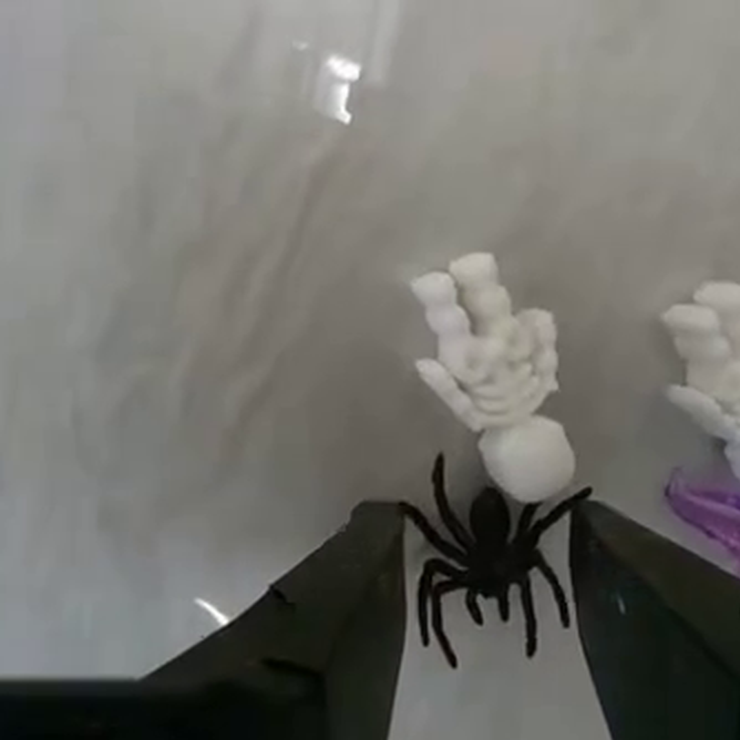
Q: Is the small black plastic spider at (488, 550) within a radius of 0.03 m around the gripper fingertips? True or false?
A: True.
